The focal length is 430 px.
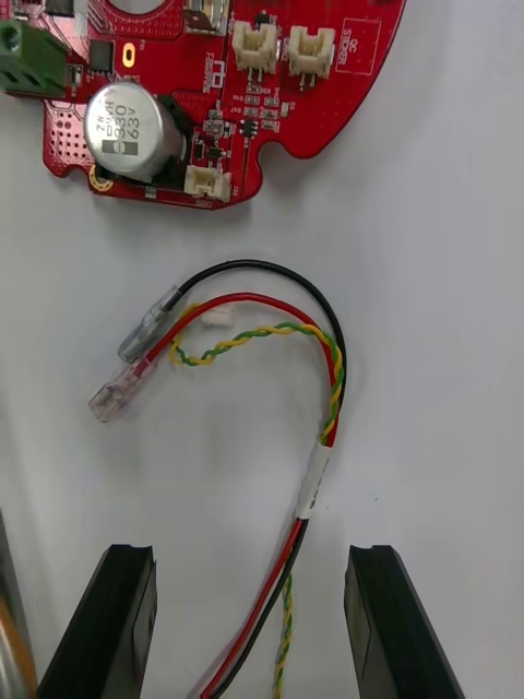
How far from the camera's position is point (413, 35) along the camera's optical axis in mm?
96

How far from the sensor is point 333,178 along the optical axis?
104 millimetres

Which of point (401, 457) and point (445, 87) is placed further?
point (401, 457)

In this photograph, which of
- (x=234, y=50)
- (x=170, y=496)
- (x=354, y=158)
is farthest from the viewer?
(x=170, y=496)

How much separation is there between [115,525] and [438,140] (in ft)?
0.449

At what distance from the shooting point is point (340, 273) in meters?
0.110

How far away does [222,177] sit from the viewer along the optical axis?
88 mm

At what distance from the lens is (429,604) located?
5.34 inches

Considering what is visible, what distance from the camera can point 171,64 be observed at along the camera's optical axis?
89 mm

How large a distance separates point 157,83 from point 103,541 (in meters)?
0.124

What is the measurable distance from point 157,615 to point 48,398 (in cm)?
7.9

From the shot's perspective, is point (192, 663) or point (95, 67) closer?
point (95, 67)

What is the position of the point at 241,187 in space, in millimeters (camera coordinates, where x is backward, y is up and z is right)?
(-93, 35, -2)

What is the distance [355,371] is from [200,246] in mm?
53

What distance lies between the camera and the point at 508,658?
0.463ft

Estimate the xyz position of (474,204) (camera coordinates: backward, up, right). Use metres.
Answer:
(-0.105, 0.036, 0.055)

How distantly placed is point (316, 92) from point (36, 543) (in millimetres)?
144

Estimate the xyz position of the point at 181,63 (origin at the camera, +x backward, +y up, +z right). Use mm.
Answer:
(-89, 60, -15)

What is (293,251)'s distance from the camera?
0.356ft

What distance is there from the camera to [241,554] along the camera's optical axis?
13.1cm

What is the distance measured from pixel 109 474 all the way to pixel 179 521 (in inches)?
0.99

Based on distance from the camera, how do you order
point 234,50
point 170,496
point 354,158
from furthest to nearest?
1. point 170,496
2. point 354,158
3. point 234,50

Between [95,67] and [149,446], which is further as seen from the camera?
[149,446]
